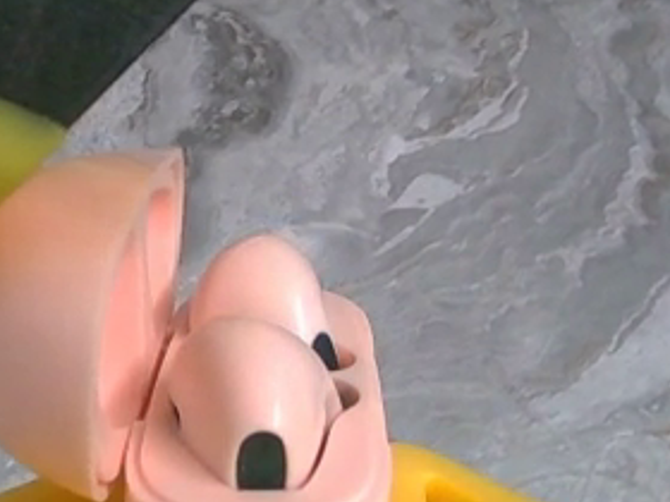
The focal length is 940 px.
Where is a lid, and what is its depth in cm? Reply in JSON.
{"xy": [58, 290], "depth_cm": 6.2}
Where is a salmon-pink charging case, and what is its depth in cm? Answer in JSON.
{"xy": [77, 362], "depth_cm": 6.1}
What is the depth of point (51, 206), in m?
0.067
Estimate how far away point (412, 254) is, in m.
0.400
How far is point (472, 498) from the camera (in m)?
0.072
